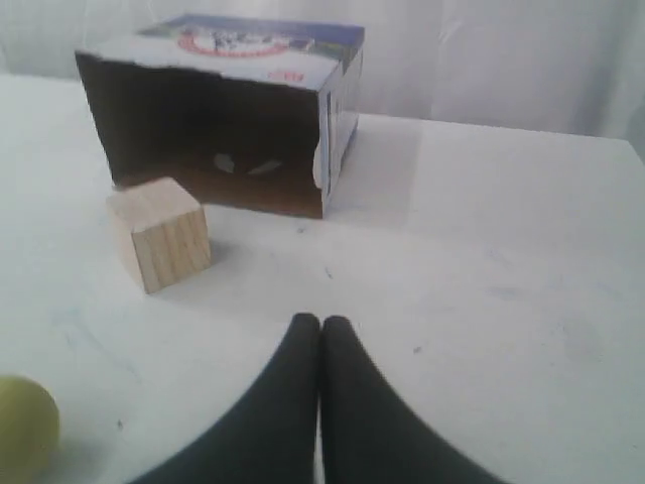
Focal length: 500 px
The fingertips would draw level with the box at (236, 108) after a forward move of 0.371 m.
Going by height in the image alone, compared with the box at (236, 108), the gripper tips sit lower.
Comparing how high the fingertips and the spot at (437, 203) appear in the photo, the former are lower.
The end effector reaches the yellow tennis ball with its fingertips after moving 0.154 m to the left, 0.126 m down and 0.113 m forward.
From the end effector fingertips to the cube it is 0.293 m.
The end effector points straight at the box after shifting 0.075 m to the left and 0.008 m up.
